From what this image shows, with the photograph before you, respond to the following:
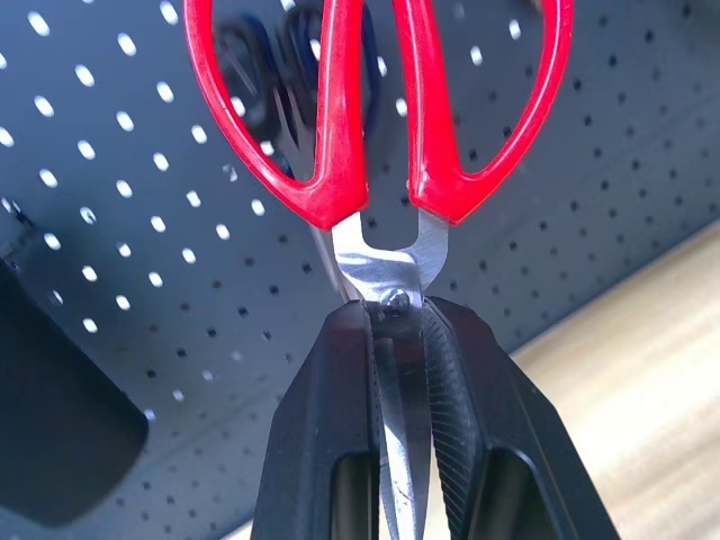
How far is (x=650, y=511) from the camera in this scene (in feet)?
0.765

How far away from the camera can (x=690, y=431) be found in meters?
0.249

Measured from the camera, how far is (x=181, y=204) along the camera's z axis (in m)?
0.234

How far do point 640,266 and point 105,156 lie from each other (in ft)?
1.240

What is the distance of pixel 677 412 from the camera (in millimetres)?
259

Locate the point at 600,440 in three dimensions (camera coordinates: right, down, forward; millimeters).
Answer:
(150, 106, 271)

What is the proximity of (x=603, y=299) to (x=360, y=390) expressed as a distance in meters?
0.322

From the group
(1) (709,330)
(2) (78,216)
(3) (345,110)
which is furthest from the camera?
(1) (709,330)

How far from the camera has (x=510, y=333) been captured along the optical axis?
345 millimetres

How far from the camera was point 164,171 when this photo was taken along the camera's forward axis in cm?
22.6

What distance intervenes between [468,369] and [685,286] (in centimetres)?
31.8

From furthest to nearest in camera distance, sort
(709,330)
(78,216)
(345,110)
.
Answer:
1. (709,330)
2. (78,216)
3. (345,110)

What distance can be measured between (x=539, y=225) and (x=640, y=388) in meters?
0.123

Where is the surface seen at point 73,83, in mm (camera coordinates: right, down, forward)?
(-132, -86, 202)

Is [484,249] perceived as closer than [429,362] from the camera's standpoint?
No

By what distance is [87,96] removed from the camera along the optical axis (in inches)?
8.07

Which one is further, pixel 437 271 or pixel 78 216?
pixel 78 216

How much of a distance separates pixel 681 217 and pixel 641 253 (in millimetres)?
39

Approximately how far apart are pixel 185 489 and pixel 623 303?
35.7 cm

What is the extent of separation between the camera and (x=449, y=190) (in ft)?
0.297

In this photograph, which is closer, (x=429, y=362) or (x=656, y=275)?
(x=429, y=362)

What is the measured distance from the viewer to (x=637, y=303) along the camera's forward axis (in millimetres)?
316

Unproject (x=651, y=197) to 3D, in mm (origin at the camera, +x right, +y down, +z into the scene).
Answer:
(215, -54, 321)
